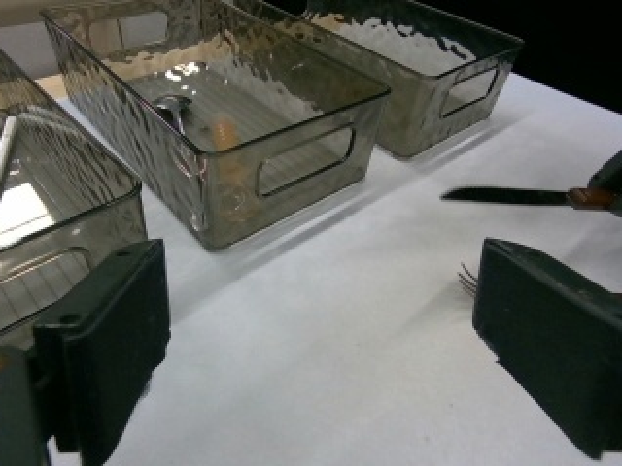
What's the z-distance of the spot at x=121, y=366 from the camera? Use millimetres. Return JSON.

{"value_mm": 71}

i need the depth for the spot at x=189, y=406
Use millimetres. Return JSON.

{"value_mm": 198}

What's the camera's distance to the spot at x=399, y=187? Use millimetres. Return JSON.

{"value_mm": 344}

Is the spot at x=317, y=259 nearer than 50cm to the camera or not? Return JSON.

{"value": true}

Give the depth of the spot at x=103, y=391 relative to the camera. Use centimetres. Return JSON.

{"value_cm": 6.5}

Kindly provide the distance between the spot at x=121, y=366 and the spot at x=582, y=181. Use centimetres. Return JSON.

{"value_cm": 41.7}

